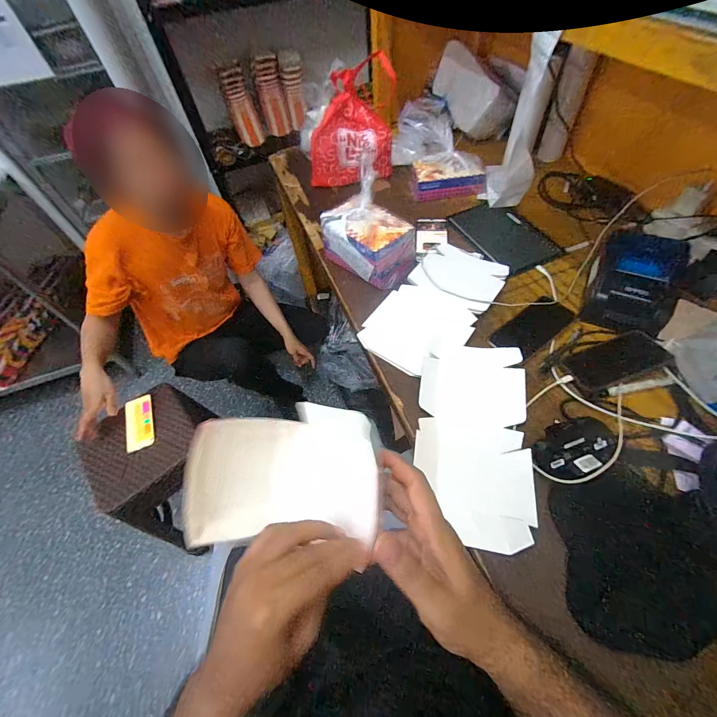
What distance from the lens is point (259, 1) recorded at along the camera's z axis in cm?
123.2

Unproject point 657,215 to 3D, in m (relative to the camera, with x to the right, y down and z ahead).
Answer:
(0.648, -0.310, 0.712)

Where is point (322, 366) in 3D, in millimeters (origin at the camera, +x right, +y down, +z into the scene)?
(-152, 35, 1400)

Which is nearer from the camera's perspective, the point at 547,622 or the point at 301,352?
the point at 547,622

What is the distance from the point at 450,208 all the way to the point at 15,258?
168.4 cm

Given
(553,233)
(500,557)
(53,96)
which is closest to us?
(500,557)

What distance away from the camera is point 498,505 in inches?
18.27

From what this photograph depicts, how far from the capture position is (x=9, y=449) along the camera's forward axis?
1.439 m

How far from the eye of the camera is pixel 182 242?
97.4cm

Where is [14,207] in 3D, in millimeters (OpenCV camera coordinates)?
(-1274, -560, 1217)

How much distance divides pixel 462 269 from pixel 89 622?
1587mm

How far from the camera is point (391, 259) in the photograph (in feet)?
2.224

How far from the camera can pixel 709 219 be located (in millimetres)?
653

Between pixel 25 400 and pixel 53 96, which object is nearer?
pixel 53 96

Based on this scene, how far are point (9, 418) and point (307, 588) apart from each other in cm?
195.3

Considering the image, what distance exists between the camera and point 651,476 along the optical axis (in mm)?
468

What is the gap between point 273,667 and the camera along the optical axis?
0.258 meters

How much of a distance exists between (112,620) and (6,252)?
1398mm

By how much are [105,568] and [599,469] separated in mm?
1540

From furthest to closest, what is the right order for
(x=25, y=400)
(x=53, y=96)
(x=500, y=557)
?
(x=25, y=400) → (x=53, y=96) → (x=500, y=557)

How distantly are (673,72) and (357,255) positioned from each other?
0.486 meters

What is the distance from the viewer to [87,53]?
1.043 meters

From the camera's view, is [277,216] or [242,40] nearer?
[242,40]
